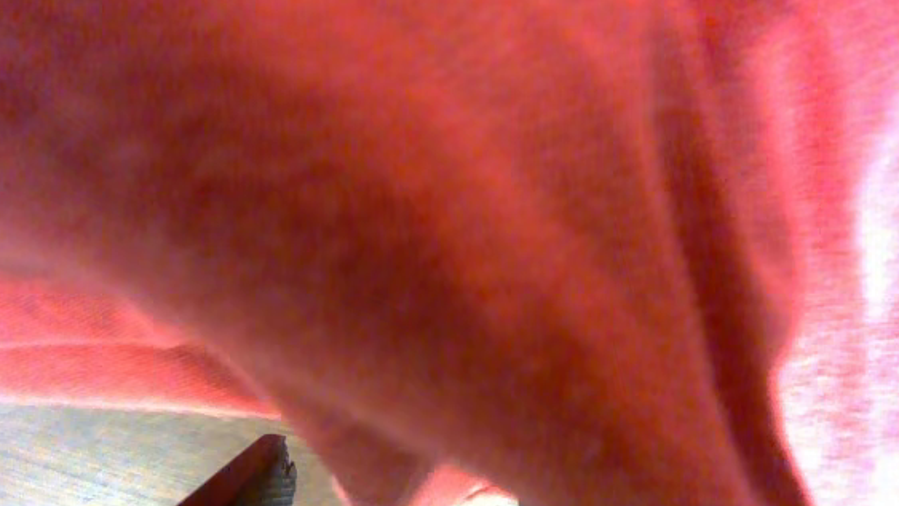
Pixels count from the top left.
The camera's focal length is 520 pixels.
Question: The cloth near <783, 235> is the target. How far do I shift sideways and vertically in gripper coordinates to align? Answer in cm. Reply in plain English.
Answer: In the tool frame, pointing the fingers straight at the cloth near <783, 235> calls for a shift of 6.8 cm right and 3.9 cm up.

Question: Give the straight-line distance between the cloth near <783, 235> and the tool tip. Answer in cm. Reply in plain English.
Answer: From the end effector fingertips to the cloth near <783, 235> it is 8.0 cm.

